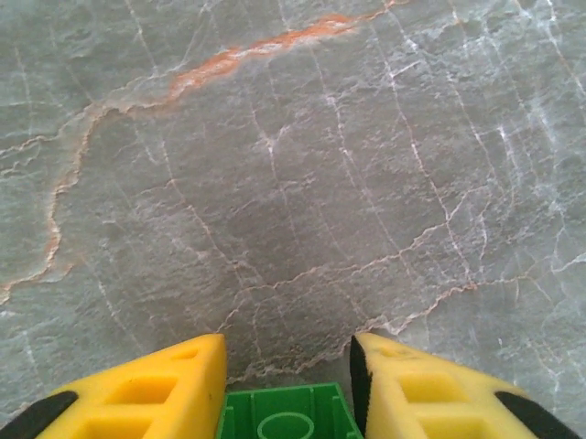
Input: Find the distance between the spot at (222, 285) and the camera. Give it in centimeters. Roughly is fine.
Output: That's 10 centimeters.
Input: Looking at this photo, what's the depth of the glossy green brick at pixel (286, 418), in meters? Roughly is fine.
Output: I'd say 0.08 meters.
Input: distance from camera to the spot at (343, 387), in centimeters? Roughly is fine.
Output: The depth is 10 centimeters.
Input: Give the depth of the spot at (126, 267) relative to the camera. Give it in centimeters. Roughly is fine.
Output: 10 centimeters or so.
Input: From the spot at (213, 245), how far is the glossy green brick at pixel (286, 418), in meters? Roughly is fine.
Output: Just about 0.05 meters.
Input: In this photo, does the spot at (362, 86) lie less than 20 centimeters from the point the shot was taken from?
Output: yes
